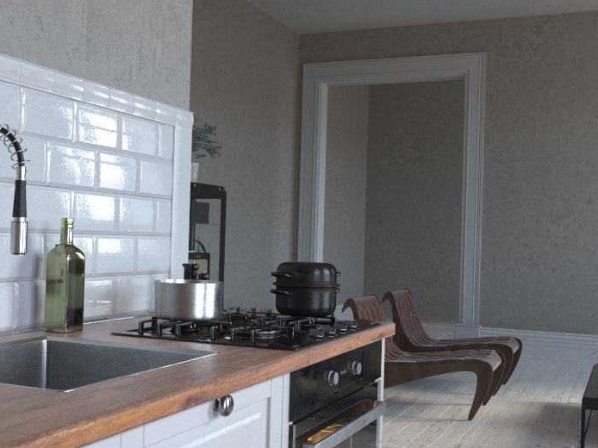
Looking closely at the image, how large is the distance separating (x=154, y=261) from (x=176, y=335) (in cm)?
61

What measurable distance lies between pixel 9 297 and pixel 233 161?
5.18m

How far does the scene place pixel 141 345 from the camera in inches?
66.7

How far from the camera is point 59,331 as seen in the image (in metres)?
1.87

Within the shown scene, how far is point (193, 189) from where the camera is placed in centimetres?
522

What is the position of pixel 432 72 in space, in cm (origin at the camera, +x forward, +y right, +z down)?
(763, 134, -152)

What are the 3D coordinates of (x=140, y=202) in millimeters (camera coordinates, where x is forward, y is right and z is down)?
(2335, -482, -64)

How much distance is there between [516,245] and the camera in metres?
7.26

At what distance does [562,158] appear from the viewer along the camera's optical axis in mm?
7113

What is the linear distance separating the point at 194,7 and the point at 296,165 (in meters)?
2.36

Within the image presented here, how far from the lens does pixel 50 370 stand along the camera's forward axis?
1785 mm

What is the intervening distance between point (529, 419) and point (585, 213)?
2884 millimetres

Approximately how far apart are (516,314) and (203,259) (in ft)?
11.1

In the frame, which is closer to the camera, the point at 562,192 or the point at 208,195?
the point at 208,195

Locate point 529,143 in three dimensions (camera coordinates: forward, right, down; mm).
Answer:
(7237, 2206, -771)

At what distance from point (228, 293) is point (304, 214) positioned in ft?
5.10

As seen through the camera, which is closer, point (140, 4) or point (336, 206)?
point (140, 4)

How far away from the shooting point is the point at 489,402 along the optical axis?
5.23 metres

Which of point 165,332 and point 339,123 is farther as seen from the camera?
point 339,123

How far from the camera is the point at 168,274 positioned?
250cm

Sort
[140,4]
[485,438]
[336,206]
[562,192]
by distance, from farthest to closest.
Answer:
[336,206] → [562,192] → [485,438] → [140,4]

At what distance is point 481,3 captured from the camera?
22.9ft

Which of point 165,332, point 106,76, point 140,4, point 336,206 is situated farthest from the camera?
point 336,206
